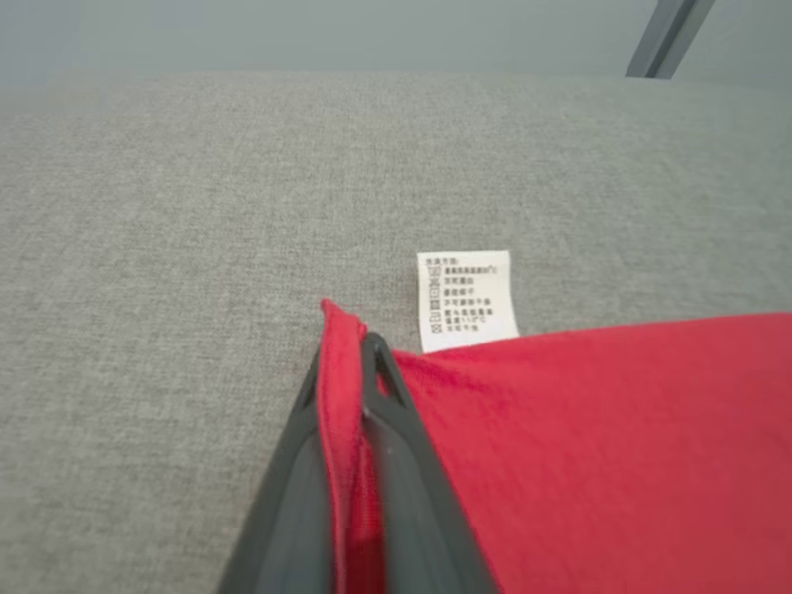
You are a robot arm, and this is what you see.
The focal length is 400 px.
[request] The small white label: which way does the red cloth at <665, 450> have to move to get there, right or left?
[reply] left
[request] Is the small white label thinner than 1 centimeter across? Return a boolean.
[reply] false
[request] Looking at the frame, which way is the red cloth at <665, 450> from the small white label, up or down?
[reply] down
